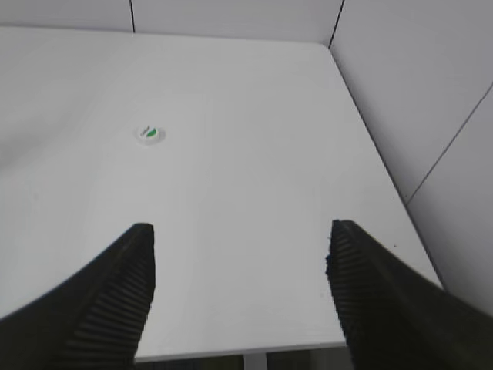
- How far do I shift left or right to line up with the cap located at (x=152, y=133)?
1. left by 12.4 centimetres 2. right by 12.4 centimetres
- 1
- remaining gripper advance to the cap located at (x=152, y=133)?
1. 41.4 centimetres 2. 23.6 centimetres 3. 13.5 centimetres
- 1
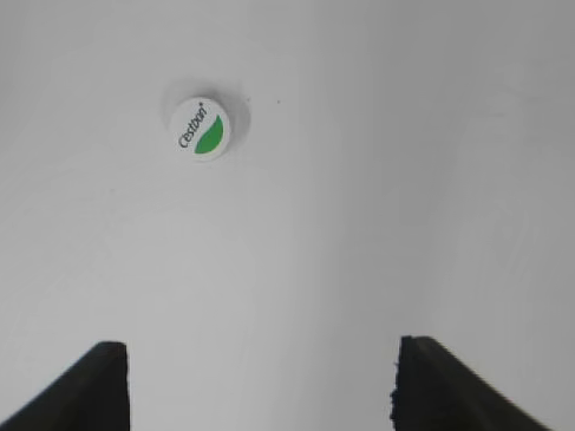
- How far do I shift left or right to line up with the cap located at (x=200, y=126)?
1. left by 2.8 centimetres 2. right by 2.8 centimetres
- 1
- remaining gripper advance to the cap located at (x=200, y=126)?
1. 18.3 centimetres 2. 12.0 centimetres
- 1
